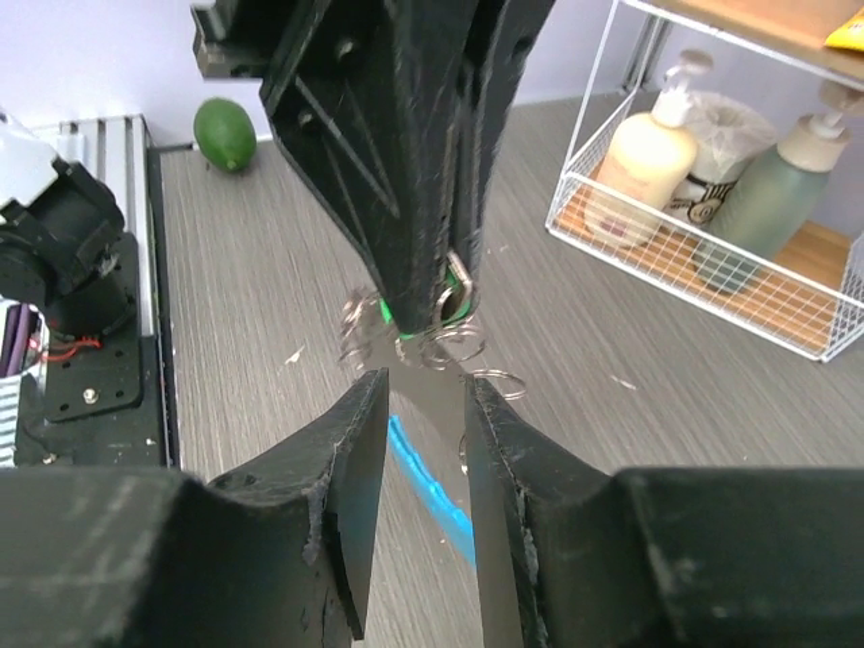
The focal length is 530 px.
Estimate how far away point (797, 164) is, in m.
0.43
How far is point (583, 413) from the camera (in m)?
0.45
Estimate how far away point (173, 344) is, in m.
0.46
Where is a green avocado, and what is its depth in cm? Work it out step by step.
Pixel: (223, 128)
Endpoints: (210, 99), (240, 169)
Span in the image = √((240 − 210)² + (169 − 99)²) = 76 px
Actual span ≈ 7.9 cm
Distance = focal length × actual span ÷ span in the image = 530 × 7.9 ÷ 76 = 55.1 cm
